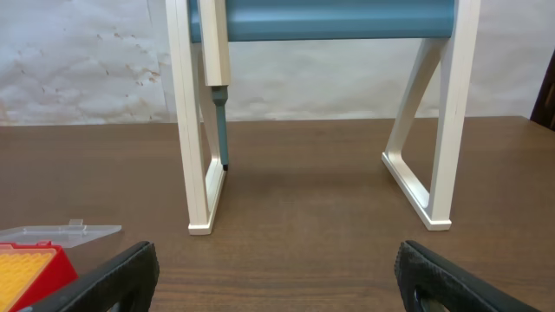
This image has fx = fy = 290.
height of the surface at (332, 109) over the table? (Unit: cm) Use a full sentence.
The surface at (332, 109) is 2.4 cm above the table.
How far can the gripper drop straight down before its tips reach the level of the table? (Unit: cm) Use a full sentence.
To bring its tips level with the table, the hand must descend 17.4 cm.
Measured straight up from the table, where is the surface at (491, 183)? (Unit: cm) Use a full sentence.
Relative to the table, the height of the surface at (491, 183) is 0.0 cm.
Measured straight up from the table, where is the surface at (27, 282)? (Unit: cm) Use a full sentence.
Measured up from the table, the surface at (27, 282) is at 5.8 cm.
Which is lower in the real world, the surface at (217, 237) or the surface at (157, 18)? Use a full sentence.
The one that's lower is the surface at (217, 237).
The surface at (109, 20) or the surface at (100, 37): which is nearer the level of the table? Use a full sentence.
The one that's lower is the surface at (100, 37).
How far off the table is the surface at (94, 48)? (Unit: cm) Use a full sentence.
Relative to the table, the height of the surface at (94, 48) is 15.7 cm.
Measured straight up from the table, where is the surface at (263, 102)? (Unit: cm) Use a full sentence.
Measured up from the table, the surface at (263, 102) is at 4.0 cm.
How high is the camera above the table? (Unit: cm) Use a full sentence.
The camera is 25.2 cm above the table.
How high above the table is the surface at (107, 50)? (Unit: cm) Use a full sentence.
The surface at (107, 50) is 15.3 cm above the table.
